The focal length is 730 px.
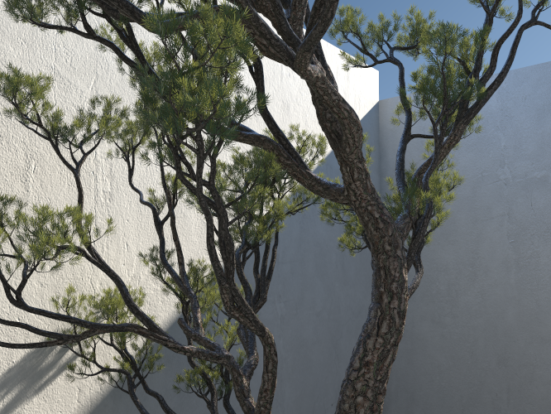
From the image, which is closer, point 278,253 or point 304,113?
point 278,253

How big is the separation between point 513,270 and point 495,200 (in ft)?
1.75

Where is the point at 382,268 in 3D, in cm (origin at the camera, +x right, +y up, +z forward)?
(37, -21, 251)

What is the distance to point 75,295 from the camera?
3.58 metres

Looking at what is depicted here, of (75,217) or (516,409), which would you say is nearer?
(75,217)

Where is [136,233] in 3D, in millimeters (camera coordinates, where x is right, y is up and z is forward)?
(-732, -145, 3930)

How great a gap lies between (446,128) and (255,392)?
7.80ft

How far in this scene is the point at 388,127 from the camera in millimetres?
6001

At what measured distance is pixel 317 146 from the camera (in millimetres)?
3742

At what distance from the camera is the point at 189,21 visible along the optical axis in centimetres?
196

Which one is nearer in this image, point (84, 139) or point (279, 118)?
point (84, 139)

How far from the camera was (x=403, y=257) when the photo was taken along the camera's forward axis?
253cm

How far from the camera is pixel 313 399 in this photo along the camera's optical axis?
4.95 m

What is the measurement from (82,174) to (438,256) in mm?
2906

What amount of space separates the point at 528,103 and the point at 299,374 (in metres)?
2.54

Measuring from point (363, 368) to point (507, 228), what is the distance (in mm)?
3202

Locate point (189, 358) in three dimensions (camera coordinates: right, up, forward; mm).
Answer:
(-375, -661, 3168)

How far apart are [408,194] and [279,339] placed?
7.66 feet

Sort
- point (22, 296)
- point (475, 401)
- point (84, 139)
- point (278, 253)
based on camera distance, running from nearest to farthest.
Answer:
point (84, 139)
point (22, 296)
point (278, 253)
point (475, 401)

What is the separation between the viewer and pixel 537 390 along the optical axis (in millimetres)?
4900

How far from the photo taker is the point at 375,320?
7.98ft

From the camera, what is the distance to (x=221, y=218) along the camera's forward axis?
7.85 feet

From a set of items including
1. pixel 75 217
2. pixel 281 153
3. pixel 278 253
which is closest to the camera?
pixel 75 217
